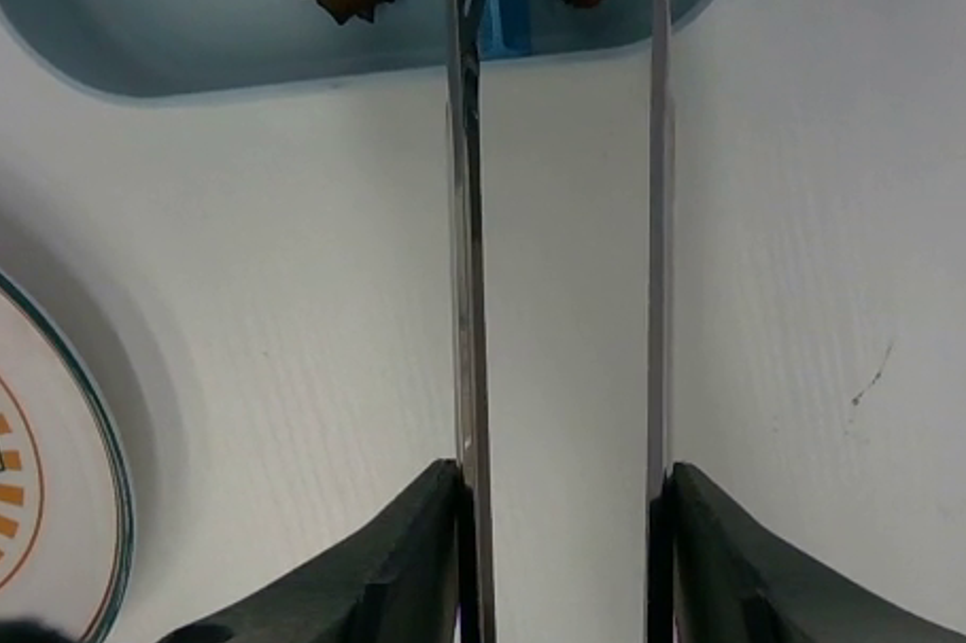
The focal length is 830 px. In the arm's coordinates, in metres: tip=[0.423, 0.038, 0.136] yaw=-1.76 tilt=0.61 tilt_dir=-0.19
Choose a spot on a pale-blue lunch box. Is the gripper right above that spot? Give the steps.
Pale-blue lunch box: at (100, 5)
Where the gripper would land: (569, 334)
Error right in the image ≈ -0.130 m
Error up in the image ≈ 0.100 m
Image right, in the arm's axes = (cos(yaw), sin(yaw)) = (cos(-1.76), sin(-1.76)) = (-0.188, -0.982)
Image up, in the arm's axes = (-sin(yaw), cos(yaw)) = (0.982, -0.188)
Move = error right · image right + error up · image up = -0.130 · (-0.188, -0.982) + 0.100 · (0.982, -0.188) = (0.123, 0.109) m
Goal = tip + move = (0.423, 0.038) + (0.123, 0.109) = (0.546, 0.147) m
Length of the move = √(0.123² + 0.109²) = 0.164 m
Lined up (within 0.02 m)? 0.164 ≥ 0.02, so no
